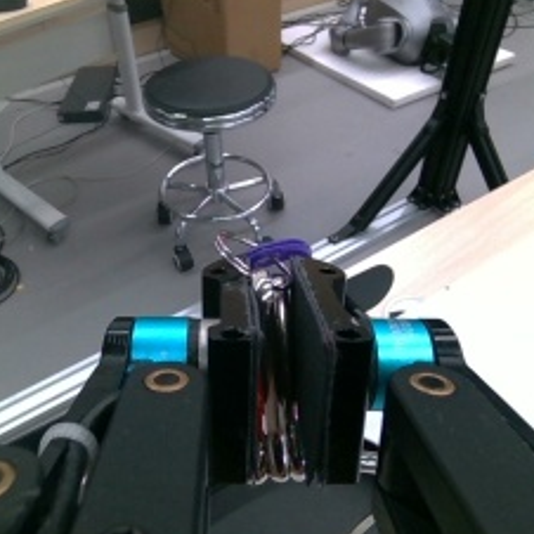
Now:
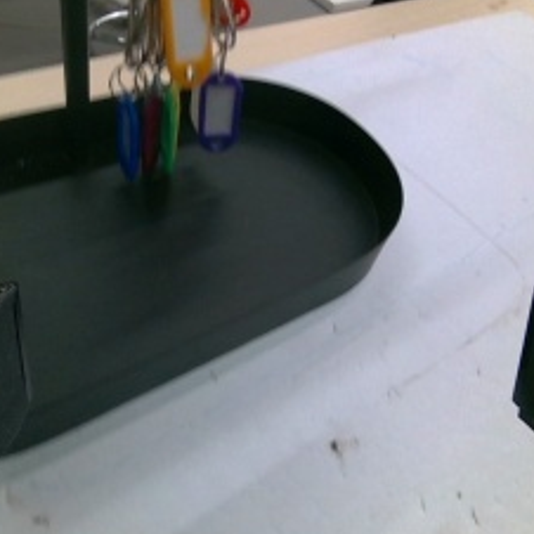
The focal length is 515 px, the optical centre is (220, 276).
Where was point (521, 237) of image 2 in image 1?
out of view
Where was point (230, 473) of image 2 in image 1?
out of view
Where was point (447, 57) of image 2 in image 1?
[506, 304]
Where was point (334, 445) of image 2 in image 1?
out of view
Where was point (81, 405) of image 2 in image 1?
out of view
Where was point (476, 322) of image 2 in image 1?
out of view
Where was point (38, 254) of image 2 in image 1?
out of view
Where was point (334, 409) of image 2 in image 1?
out of view
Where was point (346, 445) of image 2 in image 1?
out of view
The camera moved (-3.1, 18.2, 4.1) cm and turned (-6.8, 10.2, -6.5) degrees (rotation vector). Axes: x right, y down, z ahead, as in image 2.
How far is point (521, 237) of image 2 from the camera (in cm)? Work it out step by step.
Same point in image 1: out of view, so can't triangulate
Depth: about 30.7 cm
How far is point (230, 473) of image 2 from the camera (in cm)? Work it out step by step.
Same point in image 1: out of view, so can't triangulate
Depth: about 19.7 cm
